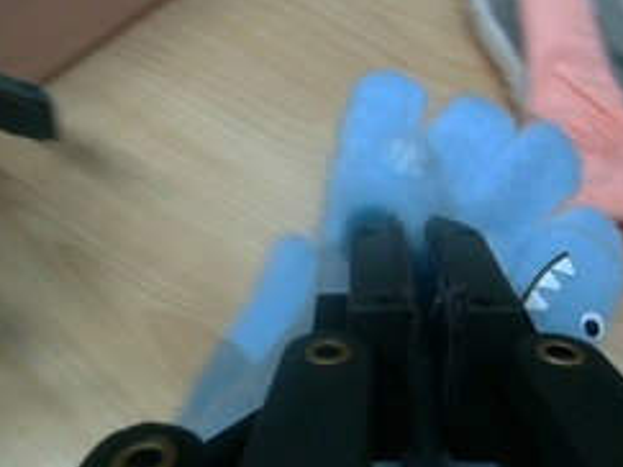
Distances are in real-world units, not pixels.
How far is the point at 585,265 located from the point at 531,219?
0.65 inches

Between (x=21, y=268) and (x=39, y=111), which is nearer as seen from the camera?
(x=39, y=111)

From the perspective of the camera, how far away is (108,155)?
0.983 feet

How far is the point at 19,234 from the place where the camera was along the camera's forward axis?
0.907 feet

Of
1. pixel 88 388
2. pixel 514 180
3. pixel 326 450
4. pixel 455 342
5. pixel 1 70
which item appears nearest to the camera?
pixel 326 450

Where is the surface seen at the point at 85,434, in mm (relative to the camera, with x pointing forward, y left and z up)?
(220, 86, -78)

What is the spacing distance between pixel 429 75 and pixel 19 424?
0.26m

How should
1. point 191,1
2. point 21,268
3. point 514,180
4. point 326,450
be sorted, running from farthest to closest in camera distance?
point 191,1, point 21,268, point 514,180, point 326,450

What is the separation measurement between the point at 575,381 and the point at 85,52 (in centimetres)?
34.9

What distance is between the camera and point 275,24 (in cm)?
34.8

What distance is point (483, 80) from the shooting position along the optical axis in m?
0.31

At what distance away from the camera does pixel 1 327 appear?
0.821ft

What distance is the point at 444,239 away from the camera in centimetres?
9.7

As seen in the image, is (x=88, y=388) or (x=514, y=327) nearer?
(x=514, y=327)

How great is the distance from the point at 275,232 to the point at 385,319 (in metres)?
0.19

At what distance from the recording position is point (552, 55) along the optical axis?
251mm

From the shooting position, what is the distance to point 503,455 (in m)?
0.07

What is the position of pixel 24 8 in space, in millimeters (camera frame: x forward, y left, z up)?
(297, 146, 115)

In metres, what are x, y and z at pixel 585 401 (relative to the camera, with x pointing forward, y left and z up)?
(0.060, -0.031, -0.019)

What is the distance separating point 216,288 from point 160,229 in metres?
0.04

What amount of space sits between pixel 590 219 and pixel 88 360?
201 mm

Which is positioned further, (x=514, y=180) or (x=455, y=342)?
(x=514, y=180)

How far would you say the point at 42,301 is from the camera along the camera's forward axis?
25.5 cm
